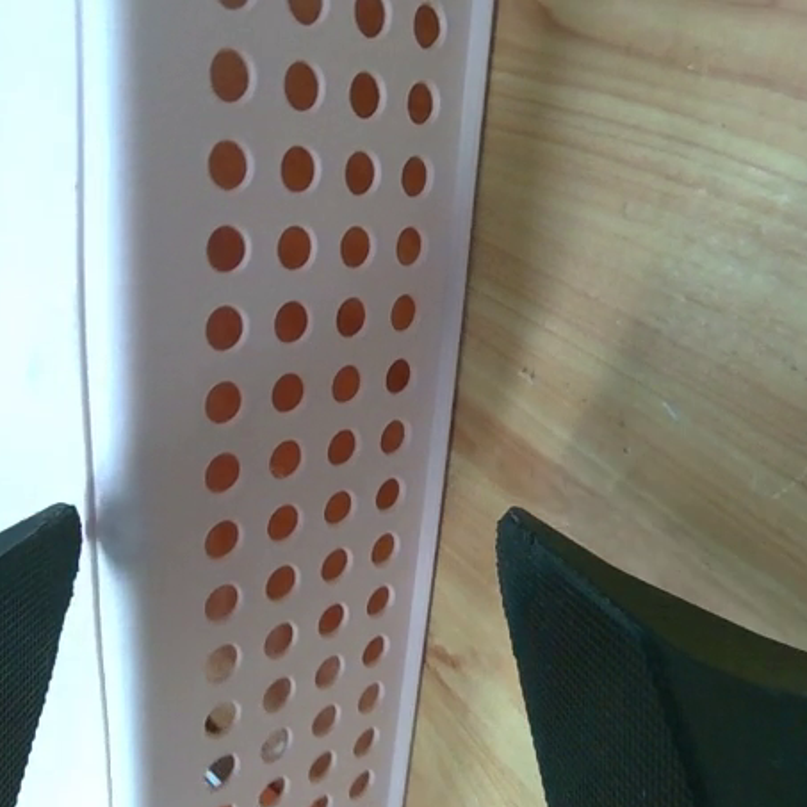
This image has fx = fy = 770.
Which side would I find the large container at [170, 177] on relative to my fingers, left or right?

Should be left.

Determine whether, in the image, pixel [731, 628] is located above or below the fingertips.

In the image, pixel [731, 628] is below the fingertips.

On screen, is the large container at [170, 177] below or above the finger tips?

In the frame, the large container at [170, 177] is above the finger tips.

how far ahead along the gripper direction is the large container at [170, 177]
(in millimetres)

Approx. 31 mm.

